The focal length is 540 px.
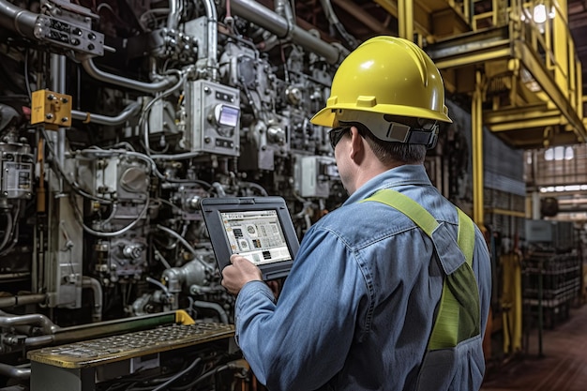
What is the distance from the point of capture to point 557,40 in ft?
18.6

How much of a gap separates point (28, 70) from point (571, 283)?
332 inches

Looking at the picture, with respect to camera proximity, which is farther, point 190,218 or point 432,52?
point 432,52

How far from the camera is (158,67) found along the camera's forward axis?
136 inches

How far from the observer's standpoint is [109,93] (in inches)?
135

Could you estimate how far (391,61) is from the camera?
4.34ft

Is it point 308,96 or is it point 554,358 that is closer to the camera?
point 308,96

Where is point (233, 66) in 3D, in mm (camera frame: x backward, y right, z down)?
(-3555, -395, -844)

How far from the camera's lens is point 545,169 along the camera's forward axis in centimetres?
1289

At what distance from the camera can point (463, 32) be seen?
475cm

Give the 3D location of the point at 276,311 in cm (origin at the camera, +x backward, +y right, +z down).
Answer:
(-111, -4, 24)

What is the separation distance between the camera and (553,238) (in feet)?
26.9

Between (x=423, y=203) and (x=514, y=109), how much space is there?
5.43 meters

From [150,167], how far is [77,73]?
76 centimetres

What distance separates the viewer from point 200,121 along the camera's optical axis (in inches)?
125

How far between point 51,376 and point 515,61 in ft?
11.9

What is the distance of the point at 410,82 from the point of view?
1310mm

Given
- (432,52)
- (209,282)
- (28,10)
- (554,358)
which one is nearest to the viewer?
(28,10)

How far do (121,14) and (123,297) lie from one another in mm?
1834

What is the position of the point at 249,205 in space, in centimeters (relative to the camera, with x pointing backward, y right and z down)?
(-189, -15, 4)

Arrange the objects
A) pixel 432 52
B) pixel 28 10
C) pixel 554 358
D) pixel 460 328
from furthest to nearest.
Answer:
pixel 554 358 > pixel 432 52 > pixel 28 10 > pixel 460 328

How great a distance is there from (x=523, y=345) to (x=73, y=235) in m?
5.79

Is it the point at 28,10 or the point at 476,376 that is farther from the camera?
the point at 28,10
